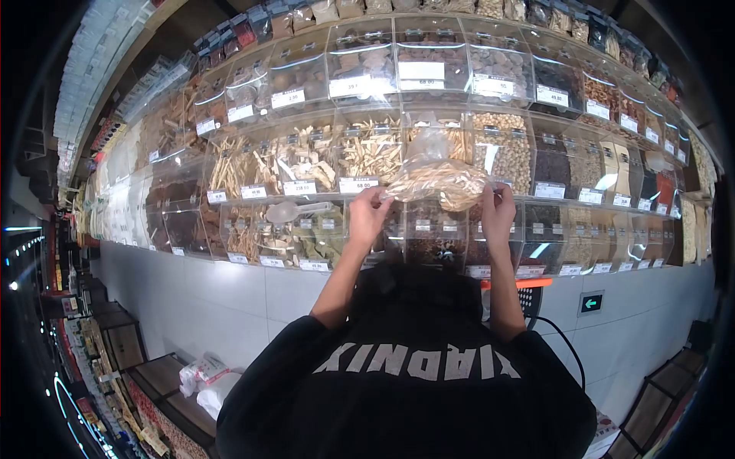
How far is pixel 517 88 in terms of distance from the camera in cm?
40.4

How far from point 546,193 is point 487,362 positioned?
1.594 feet

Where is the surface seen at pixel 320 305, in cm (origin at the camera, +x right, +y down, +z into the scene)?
(-9.9, 13.7, 43.2)

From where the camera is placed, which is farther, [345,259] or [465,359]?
[345,259]

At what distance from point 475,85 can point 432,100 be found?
0.12 meters

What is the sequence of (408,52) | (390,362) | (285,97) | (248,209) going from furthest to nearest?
1. (248,209)
2. (285,97)
3. (408,52)
4. (390,362)

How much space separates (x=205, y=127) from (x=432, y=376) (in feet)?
2.88

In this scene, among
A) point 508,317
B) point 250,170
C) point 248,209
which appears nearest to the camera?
point 508,317

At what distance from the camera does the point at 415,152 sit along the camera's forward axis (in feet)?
1.91

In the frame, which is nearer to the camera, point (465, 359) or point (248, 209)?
point (465, 359)

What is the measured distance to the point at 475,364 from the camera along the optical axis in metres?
0.23

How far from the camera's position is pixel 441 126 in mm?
572

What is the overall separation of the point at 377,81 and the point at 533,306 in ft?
3.19

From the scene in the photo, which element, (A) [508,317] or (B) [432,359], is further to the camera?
(A) [508,317]

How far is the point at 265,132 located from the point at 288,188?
29.9 centimetres

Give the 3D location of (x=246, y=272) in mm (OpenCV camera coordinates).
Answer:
(-971, 298, 1620)

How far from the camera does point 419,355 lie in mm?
261

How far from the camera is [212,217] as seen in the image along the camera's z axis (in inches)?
35.40

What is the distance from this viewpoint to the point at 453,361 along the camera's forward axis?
0.24m

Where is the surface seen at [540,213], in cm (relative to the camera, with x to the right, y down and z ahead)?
(52.5, -6.3, 60.2)

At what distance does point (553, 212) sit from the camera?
0.58 m

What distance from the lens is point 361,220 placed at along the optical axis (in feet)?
1.55

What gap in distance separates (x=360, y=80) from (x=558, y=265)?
77.0cm
